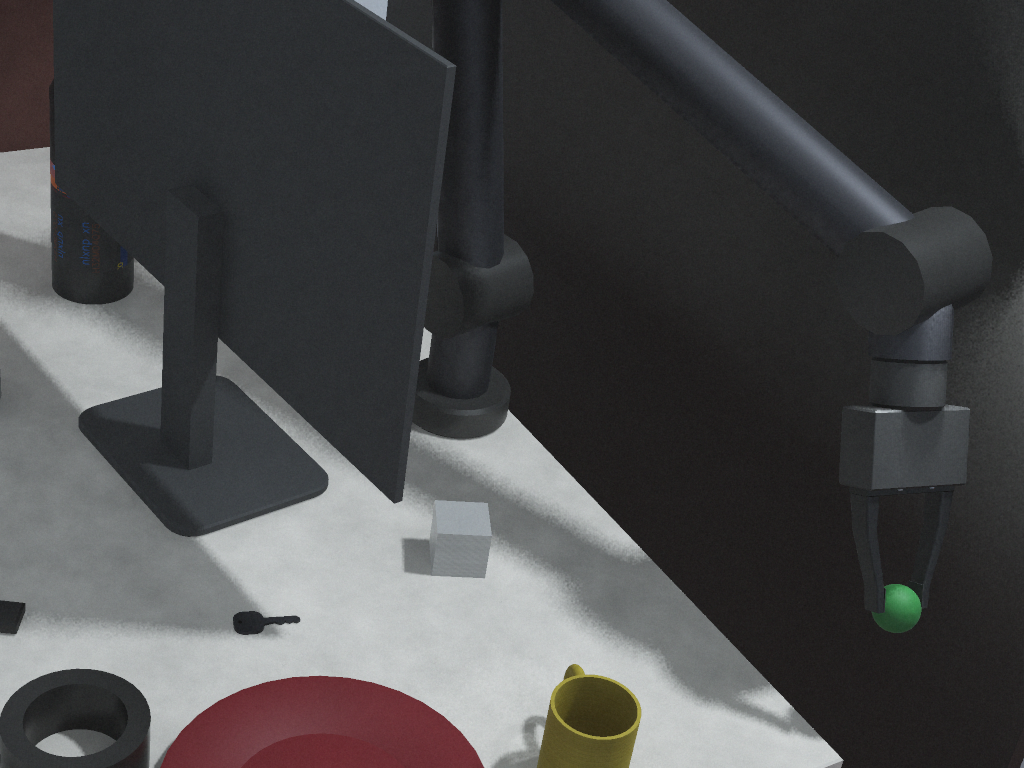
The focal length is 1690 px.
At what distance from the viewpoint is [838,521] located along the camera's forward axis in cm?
169.4

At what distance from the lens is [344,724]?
4.418ft

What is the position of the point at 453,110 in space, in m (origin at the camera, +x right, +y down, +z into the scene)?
(-0.055, -0.255, 1.574)

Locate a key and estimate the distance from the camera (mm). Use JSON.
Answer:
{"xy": [257, 622], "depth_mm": 1438}

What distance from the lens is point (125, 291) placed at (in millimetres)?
1851

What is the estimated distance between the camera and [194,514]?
5.048 ft

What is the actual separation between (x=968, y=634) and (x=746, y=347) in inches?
15.06

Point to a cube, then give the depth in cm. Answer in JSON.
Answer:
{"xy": [460, 539], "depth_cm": 150.7}

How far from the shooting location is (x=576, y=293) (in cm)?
203.1

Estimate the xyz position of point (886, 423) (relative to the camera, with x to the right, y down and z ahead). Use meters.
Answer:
(0.294, 0.031, 1.325)

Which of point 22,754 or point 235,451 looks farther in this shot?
point 235,451

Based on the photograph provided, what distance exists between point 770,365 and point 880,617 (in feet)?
1.414

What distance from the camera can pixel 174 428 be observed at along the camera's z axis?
1594 millimetres

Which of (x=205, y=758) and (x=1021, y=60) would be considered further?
(x=1021, y=60)

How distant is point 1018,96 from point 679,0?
0.464 m

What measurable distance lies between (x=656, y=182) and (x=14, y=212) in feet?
2.471

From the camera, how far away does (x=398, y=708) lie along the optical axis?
1361 mm

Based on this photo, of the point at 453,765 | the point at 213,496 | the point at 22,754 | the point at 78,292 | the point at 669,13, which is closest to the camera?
the point at 22,754

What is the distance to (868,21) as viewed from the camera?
1.530m
